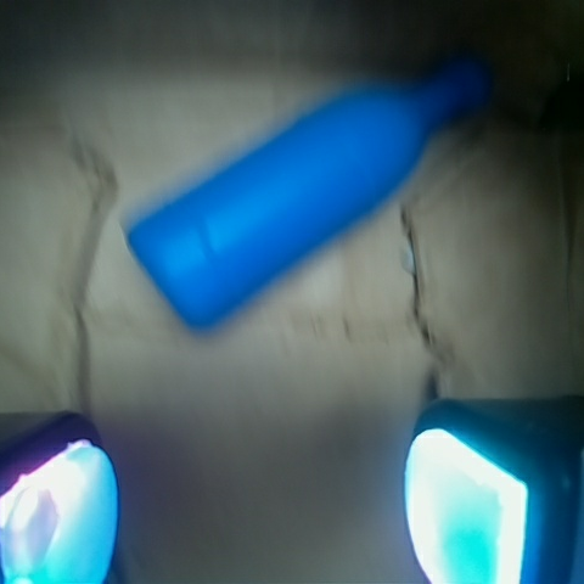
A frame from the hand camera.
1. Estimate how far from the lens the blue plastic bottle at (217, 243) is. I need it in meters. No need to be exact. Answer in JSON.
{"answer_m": 0.09}
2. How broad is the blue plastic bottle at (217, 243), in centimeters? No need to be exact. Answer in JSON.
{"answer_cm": 3}
